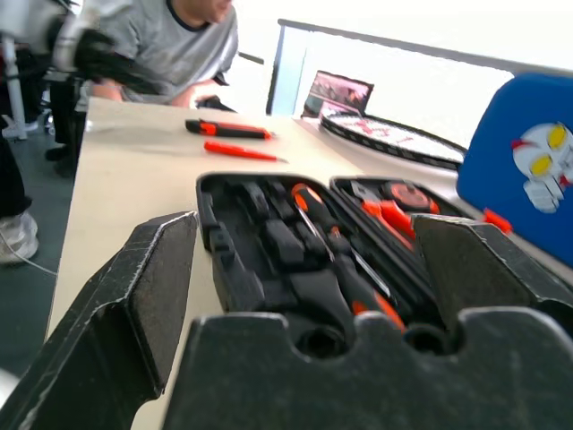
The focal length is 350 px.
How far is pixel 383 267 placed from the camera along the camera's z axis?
0.270 meters

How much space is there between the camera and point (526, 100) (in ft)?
1.277

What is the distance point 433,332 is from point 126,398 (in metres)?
0.055

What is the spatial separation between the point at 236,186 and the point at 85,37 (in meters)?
0.270

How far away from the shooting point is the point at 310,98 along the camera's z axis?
1.060 metres

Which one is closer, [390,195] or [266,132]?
[390,195]

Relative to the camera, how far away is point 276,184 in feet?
1.183

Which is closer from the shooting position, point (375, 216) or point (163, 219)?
point (163, 219)

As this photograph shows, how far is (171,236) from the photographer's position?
0.080 metres

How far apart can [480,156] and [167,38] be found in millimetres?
847

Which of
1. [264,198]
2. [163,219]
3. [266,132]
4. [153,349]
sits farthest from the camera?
[266,132]

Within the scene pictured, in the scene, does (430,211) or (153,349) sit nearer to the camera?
(153,349)

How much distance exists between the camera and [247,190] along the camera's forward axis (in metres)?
0.340

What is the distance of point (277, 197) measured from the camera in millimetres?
351

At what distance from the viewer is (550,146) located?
1.198 ft

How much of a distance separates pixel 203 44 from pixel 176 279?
1088 millimetres

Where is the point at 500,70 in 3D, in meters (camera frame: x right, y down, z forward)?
(0.433, -0.277, 0.698)

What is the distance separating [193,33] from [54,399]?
42.95 inches

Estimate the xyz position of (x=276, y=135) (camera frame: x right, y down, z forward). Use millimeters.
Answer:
(-11, -127, 603)

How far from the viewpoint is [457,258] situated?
0.262ft

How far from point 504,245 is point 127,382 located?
0.077 meters

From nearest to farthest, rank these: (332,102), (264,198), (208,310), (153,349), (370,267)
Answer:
(153,349) → (208,310) → (370,267) → (264,198) → (332,102)

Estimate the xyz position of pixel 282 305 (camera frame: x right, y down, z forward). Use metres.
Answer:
(0.000, 0.058, 0.218)
